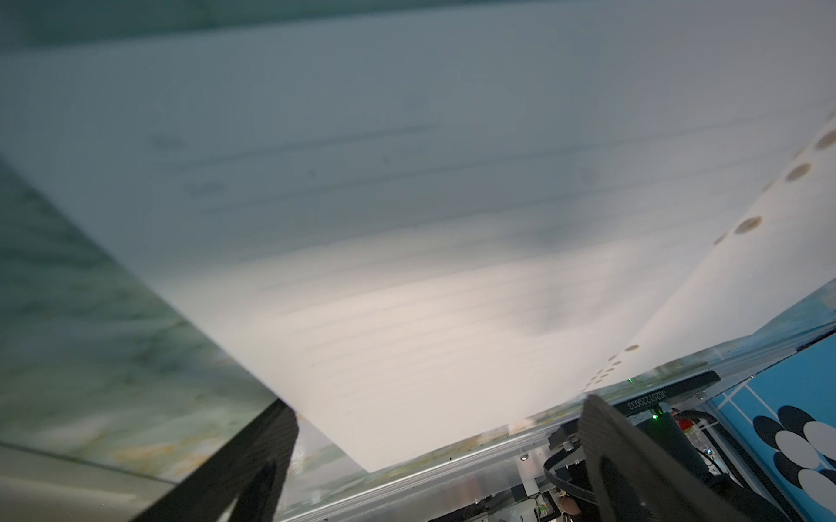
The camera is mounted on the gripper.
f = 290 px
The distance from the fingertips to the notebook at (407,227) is 66 mm.
